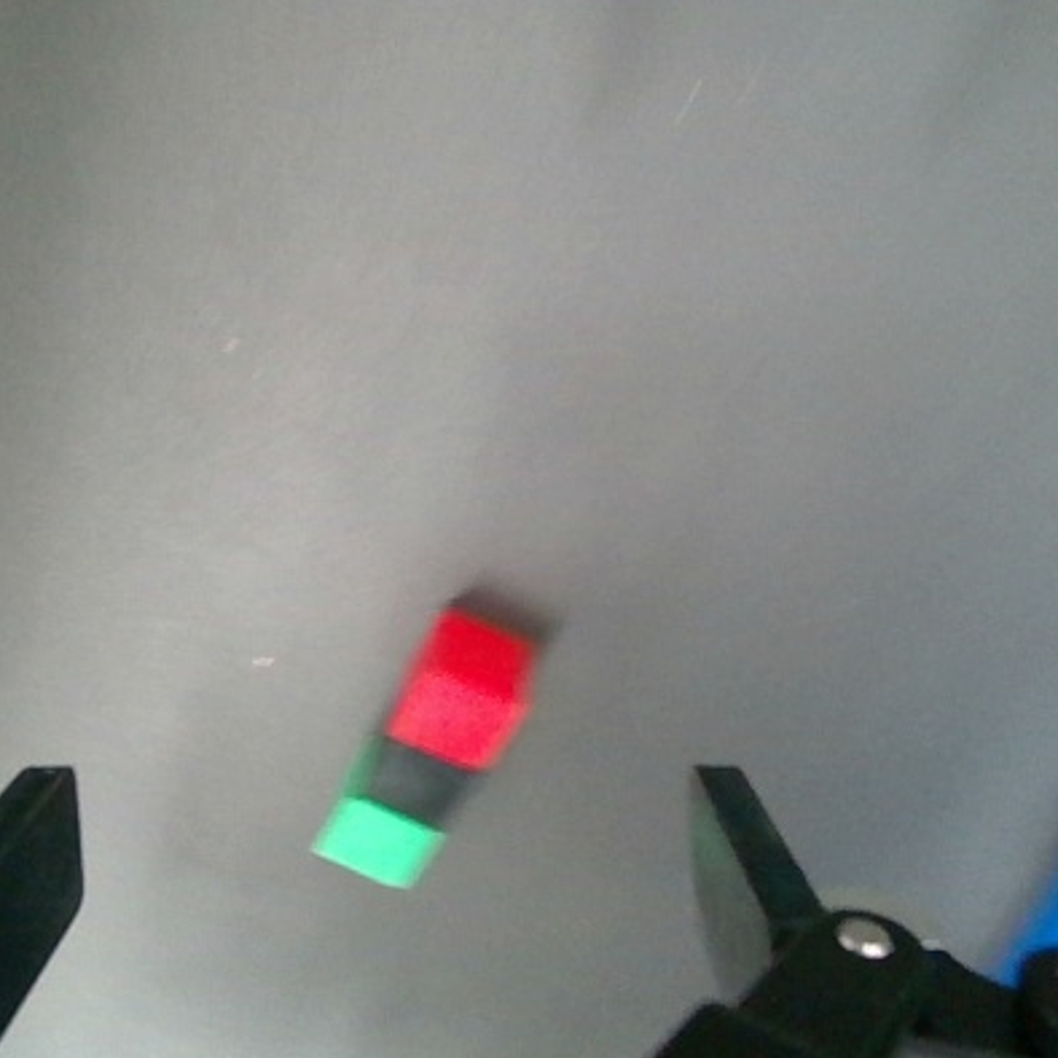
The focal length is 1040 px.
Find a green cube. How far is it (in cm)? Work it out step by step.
Position in the image: (374, 839)
Edges: (329, 821), (424, 863)
Apparent size = sqrt((424 - 329)^2 + (863 - 821)^2) = 104 px
Physical size ≈ 4.2 cm
Distance from the camera = focal length * physical size / apparent size = 1040 * 4.2 / 104 = 42.0 cm
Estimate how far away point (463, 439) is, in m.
0.356
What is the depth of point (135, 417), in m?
0.369
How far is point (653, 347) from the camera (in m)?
0.334
